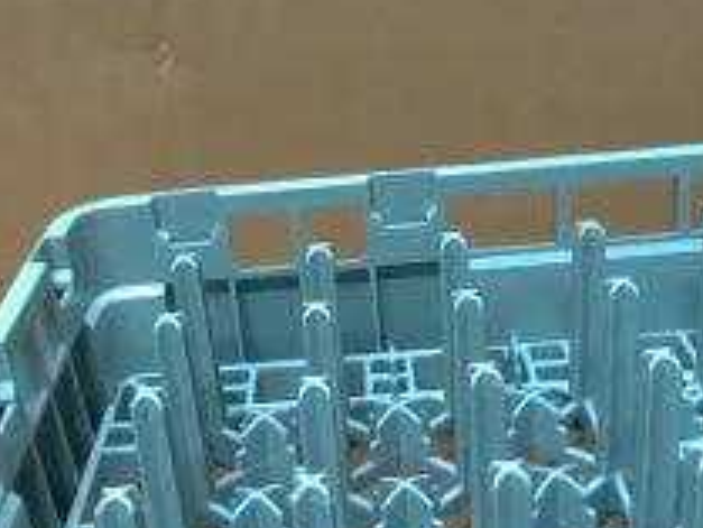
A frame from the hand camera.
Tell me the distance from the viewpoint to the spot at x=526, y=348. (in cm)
38.9 centimetres
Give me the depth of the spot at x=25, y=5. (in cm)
58.4 centimetres
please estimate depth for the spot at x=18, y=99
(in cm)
60.4 centimetres
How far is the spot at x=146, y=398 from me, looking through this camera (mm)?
332 millimetres
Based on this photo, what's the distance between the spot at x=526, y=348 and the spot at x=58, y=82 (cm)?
33.3 centimetres
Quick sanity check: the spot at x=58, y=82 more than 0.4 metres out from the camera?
yep
